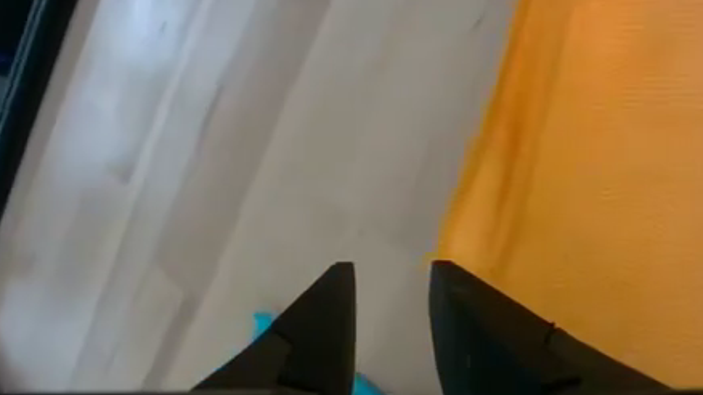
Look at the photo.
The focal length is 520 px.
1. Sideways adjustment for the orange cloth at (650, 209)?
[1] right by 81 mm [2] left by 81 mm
1
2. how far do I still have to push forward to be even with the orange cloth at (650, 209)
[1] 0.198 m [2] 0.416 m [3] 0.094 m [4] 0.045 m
4
